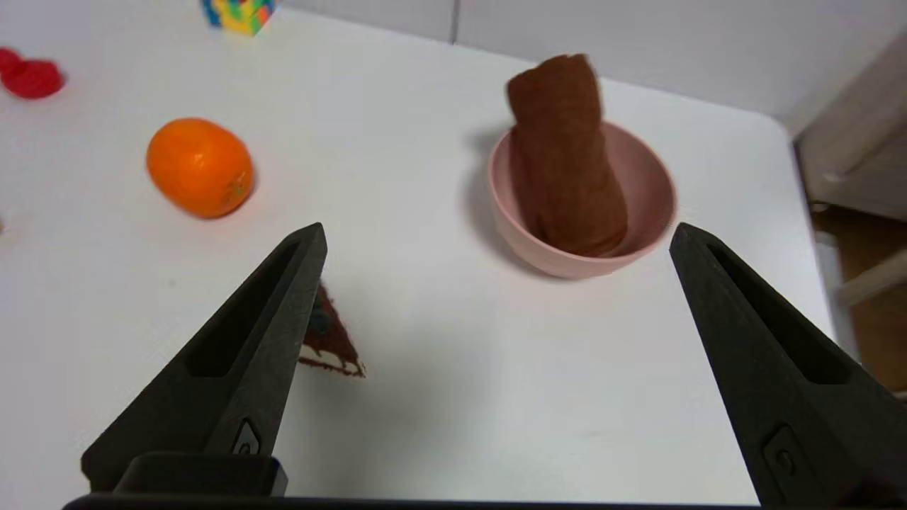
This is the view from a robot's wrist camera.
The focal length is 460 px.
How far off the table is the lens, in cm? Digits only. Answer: 33.4
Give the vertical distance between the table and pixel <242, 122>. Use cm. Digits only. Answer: 0.0
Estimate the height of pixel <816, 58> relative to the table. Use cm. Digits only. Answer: 7.5
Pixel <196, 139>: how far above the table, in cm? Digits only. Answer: 7.2
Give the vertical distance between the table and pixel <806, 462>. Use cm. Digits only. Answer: 26.3
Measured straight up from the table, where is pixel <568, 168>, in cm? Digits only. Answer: 8.9
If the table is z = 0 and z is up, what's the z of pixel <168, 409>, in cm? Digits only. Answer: 26.2
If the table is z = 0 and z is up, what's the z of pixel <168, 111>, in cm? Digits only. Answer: 0.0
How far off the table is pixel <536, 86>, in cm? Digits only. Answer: 12.5
